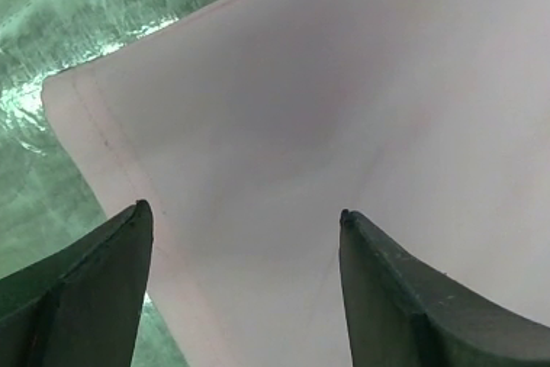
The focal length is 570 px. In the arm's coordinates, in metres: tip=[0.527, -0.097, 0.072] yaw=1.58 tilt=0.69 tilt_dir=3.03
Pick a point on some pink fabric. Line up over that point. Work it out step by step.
Pink fabric: at (492, 74)
Spot straight below the gripper: (236, 173)
Offset right in the picture ≈ 0.092 m
Offset up in the picture ≈ 0.035 m
Picture right, in the arm's axes = (cos(yaw), sin(yaw)) = (cos(1.58), sin(1.58)) = (-0.009, 1.000)
Picture up, in the arm's axes = (-sin(yaw), cos(yaw)) = (-1.000, -0.009)
Move = offset right × picture right + offset up × picture up = 0.092 × (-0.009, 1.000) + 0.035 × (-1.000, -0.009) = (-0.036, 0.092) m
Goal = tip + move = (0.527, -0.097) + (-0.036, 0.092) = (0.491, -0.005) m
Length of the move = √((-0.036)² + 0.092²) = 0.099 m
Lined up already (within 0.02 m)? 0.099 ≥ 0.02, so no
